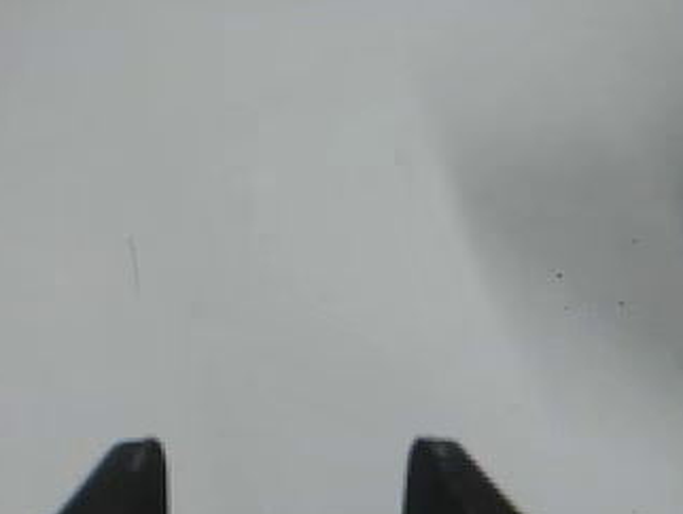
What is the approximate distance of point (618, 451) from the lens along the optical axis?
412mm

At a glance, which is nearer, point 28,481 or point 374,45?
point 28,481

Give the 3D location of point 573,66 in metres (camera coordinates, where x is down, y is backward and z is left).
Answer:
(-0.102, -0.570, -0.124)

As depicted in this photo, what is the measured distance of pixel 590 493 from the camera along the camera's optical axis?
0.399 m

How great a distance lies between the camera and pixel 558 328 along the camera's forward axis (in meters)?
0.451

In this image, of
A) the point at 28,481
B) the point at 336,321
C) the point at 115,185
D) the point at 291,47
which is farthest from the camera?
the point at 291,47

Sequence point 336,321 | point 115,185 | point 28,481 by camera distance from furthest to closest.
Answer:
point 115,185, point 336,321, point 28,481

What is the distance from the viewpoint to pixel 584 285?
46.8cm

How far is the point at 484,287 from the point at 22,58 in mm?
286

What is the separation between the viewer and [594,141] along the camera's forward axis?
531 mm

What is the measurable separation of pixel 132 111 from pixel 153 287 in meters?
0.122

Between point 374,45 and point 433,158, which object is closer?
point 433,158

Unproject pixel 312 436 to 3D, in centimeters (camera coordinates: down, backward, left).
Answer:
(7.0, -41.0, 1.1)

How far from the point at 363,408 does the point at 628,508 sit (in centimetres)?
10.3

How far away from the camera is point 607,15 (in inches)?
23.67

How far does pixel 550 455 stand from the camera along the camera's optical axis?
409 mm

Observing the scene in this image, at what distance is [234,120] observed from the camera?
1.752 feet

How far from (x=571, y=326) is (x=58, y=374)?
21.6cm

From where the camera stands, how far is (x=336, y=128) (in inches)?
20.92

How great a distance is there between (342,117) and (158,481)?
0.439m

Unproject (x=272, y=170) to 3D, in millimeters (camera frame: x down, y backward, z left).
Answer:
(-42, -509, 34)

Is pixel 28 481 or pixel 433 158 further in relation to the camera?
pixel 433 158

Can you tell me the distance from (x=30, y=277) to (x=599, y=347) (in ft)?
0.811
